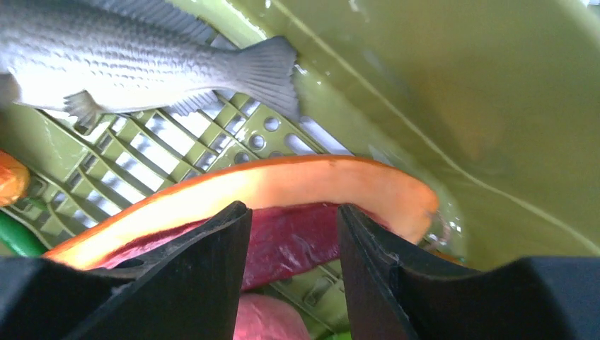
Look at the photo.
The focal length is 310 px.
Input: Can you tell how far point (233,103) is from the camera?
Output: ~20.7 centimetres
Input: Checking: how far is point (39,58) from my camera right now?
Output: ~15.4 centimetres
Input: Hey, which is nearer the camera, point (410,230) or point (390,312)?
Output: Point (390,312)
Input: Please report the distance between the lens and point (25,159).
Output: ~19.5 centimetres
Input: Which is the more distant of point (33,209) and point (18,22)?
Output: Point (33,209)
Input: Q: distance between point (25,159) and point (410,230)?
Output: ~25.2 centimetres
